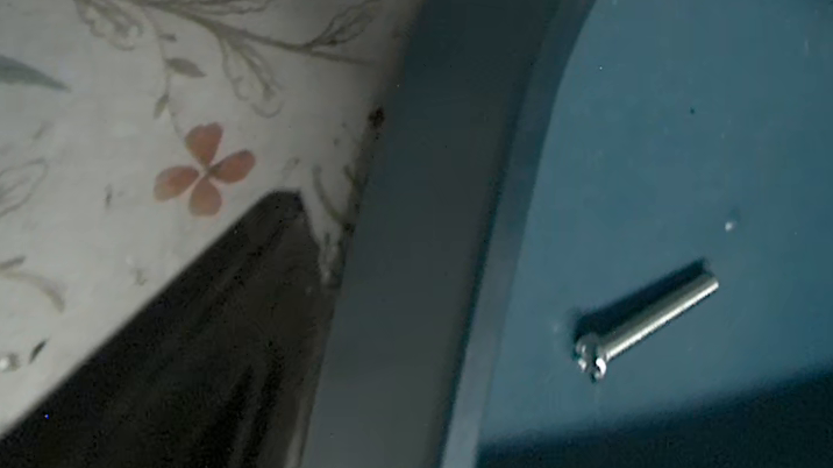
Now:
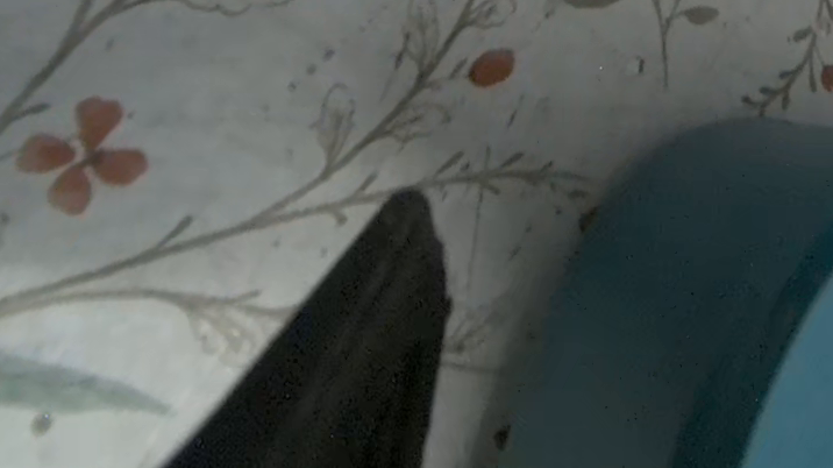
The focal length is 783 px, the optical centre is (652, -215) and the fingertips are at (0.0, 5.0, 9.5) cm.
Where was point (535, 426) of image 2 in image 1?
[403, 107]
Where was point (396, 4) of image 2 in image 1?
out of view
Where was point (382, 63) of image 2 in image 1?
out of view
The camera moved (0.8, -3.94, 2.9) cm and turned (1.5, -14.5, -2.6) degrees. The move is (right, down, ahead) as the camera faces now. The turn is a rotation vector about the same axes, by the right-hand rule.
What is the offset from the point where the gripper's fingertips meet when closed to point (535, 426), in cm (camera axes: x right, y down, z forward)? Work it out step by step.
Match in image 1: (403, 107)
Lens distortion: small
With the camera's turn undone = (403, 107) rotated by (-1.5, 14.5, 2.6) degrees = (593, 108)
Disparity in y = 108 - 426 = -318 px
Pixels from centre = 108 - (-215) = 323 px
Depth = (focal length * move down - pixels from centre * move ahead) / disparity = (783 * (-3.94) - 323 * 2.9) / (-318) = (-3085.02 - 936.7) / (-318) = -4021.72 / (-318) = 12.6 cm
Right of the camera ~ -1.9 cm
Down from the camera ~ 9.6 cm
Offset = (right, down, depth) - fingertips = (-1.9, 9.6, 12.6) - (0.0, 5.0, 9.5) = (-1.9, 4.6, 3.1) cm
Between the fingers? no
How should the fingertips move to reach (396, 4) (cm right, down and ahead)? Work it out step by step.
Match in image 1: out of view, so can't triangulate
Estimated depth ~ 12.7 cm
Right of the camera ~ -4.2 cm
Down from the camera ~ 3.3 cm
Offset = (right, down, depth) - fingertips = (-4.2, 3.3, 12.7) - (0.0, 5.0, 9.5) = (-4.2, -1.7, 3.2) cm
Between the fingers? no
